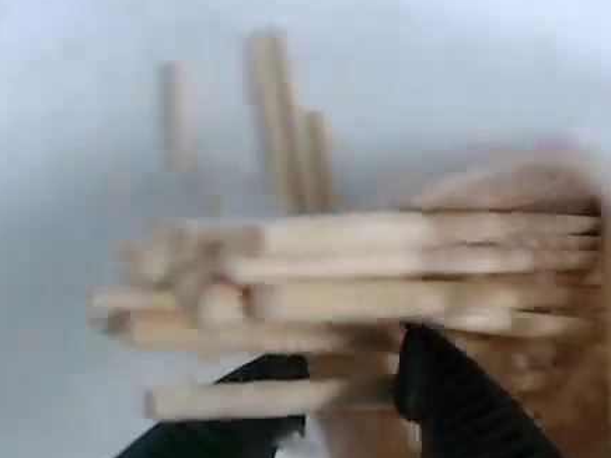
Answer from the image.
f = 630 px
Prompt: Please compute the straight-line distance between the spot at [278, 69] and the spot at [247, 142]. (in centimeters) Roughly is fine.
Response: ~3 cm

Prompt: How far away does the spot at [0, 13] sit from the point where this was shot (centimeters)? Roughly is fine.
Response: Somewhere near 22 cm.

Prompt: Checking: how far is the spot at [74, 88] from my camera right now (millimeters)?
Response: Its depth is about 220 mm.

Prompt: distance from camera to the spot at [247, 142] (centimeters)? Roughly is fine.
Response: I'd estimate 22 cm.

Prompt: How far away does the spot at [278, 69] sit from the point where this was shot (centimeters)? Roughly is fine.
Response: The spot at [278, 69] sits about 23 cm away.

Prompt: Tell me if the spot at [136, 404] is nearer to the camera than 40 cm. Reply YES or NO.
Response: YES

